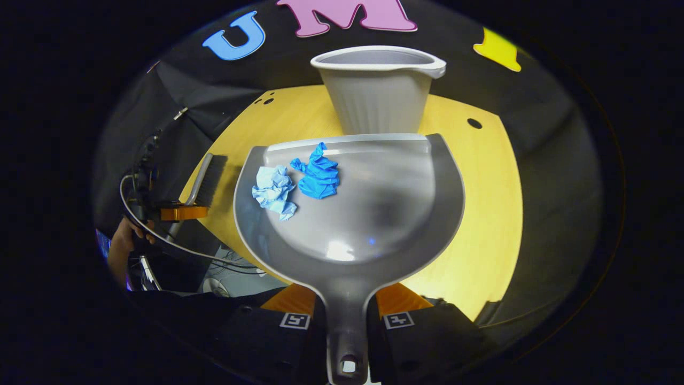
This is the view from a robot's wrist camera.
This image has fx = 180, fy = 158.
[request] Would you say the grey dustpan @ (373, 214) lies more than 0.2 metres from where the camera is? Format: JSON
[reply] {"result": false}
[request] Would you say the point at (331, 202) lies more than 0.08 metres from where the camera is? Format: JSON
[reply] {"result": true}
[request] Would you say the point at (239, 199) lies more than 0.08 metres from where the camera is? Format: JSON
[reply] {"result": true}
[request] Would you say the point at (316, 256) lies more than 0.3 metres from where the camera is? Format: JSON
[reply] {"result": false}
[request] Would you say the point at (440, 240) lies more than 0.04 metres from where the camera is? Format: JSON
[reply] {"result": true}
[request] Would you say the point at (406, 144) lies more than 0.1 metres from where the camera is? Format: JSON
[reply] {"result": true}
